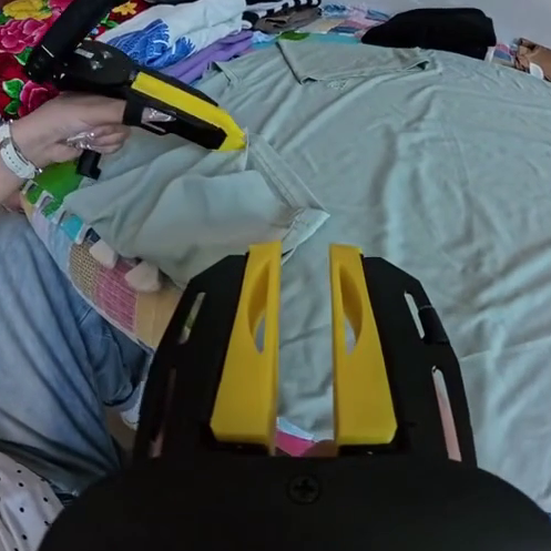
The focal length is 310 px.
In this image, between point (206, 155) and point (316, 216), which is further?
point (206, 155)

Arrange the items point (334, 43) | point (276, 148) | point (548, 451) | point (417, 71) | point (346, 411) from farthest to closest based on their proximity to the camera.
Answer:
point (334, 43) > point (417, 71) > point (276, 148) > point (548, 451) > point (346, 411)

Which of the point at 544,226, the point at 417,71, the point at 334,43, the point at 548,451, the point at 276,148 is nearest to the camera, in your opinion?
the point at 548,451

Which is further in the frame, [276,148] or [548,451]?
[276,148]

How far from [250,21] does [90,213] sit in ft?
2.295

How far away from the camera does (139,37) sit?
0.513 metres

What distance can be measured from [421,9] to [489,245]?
1005 mm

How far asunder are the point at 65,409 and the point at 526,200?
85.8 cm

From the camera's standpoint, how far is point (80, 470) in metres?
0.450

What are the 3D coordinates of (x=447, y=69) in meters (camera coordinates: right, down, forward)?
(0.385, -0.465, 0.544)

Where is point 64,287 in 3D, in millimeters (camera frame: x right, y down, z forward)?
(-476, 34, 623)

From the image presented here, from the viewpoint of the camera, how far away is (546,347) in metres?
0.219

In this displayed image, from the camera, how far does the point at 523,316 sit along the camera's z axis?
0.240 metres

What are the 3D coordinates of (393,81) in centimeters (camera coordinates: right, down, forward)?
(23.2, -38.9, 52.4)

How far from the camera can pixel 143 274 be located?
0.359m

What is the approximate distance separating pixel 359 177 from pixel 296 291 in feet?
0.593

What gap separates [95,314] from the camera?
70.0cm

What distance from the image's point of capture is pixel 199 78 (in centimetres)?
66.3

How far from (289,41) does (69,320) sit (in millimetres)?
886

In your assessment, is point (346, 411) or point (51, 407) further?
point (51, 407)

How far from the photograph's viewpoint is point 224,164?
0.421 metres

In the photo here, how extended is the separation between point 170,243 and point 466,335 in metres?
0.330

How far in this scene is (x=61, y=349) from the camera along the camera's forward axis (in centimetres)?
56.4
